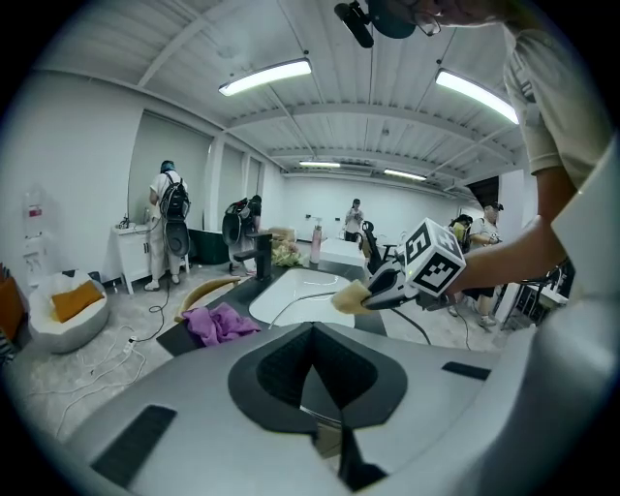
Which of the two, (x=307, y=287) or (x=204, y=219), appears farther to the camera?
(x=204, y=219)

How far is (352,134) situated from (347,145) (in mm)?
533

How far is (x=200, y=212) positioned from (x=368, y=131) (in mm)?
3802

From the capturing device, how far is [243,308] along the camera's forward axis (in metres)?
0.365

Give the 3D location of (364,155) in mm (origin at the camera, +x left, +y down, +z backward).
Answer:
(-1371, -2364, -3169)

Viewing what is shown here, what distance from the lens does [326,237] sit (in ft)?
16.457

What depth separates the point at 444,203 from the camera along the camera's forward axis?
12.472ft

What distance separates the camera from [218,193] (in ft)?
8.959

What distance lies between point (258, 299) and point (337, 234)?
4.709m

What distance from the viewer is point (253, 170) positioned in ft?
12.680

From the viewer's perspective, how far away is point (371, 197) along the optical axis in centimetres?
441.2

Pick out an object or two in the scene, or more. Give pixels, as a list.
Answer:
- lid [290,304]

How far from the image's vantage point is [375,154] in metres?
3.098

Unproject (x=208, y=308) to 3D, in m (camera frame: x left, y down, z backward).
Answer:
(0.264, 0.154, -0.324)

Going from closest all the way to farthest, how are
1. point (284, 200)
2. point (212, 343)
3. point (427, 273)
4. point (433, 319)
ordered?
point (427, 273) → point (212, 343) → point (433, 319) → point (284, 200)

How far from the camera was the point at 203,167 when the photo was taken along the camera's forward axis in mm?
2404

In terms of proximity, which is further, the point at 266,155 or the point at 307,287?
the point at 266,155

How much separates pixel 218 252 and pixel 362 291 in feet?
9.083
